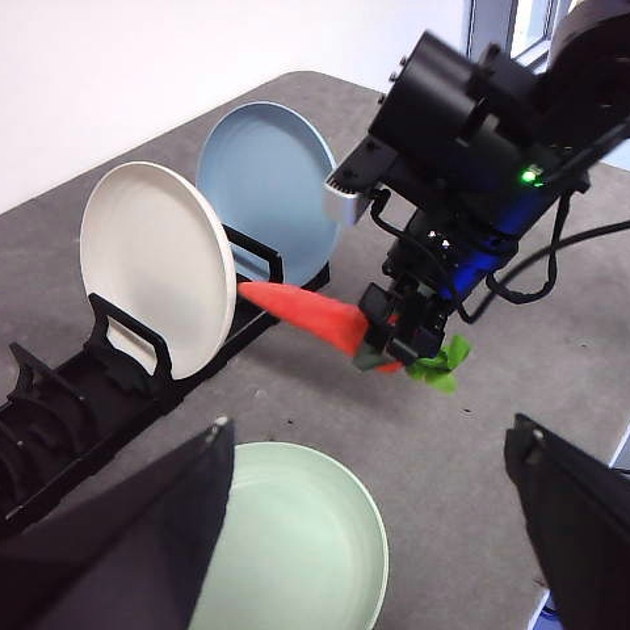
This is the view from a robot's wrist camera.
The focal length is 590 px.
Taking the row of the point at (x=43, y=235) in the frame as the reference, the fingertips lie below it.
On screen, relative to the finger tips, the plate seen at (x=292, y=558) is lower.
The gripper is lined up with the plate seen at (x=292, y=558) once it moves 63 mm to the left and 265 mm down.
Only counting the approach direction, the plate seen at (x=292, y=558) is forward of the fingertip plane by 251 mm.
